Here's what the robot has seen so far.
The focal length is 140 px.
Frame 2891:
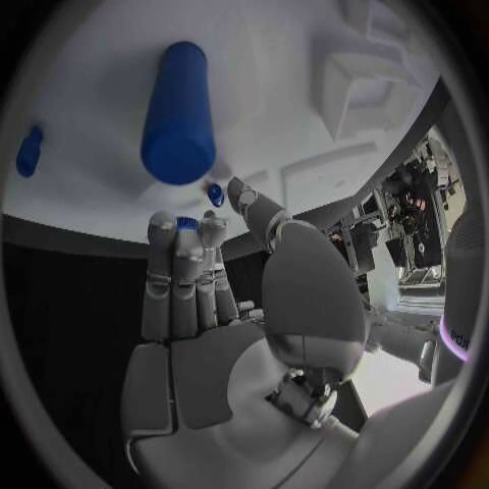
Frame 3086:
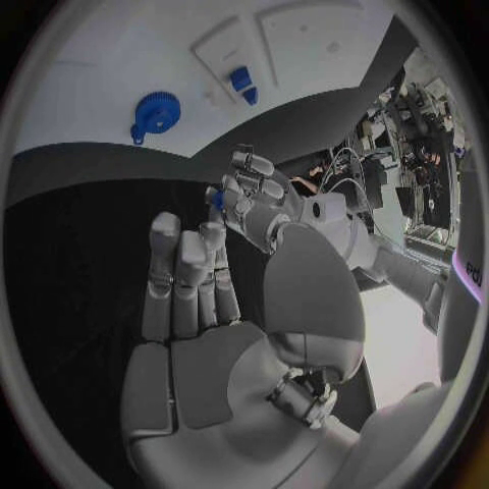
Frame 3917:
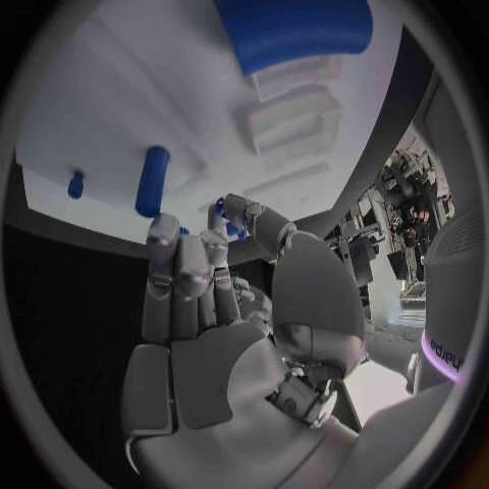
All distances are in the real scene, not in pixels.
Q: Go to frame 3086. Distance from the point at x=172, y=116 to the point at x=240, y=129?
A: approximately 164 millimeters
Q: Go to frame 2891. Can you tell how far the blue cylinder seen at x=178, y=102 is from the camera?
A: approximately 21 millimeters
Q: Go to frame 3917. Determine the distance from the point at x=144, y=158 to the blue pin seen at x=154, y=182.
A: approximately 39 millimeters
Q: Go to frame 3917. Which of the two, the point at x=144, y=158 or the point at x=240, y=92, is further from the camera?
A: the point at x=144, y=158
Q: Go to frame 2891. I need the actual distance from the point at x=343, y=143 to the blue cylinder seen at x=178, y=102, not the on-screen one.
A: approximately 143 millimeters
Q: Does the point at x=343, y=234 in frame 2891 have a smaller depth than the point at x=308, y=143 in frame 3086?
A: no
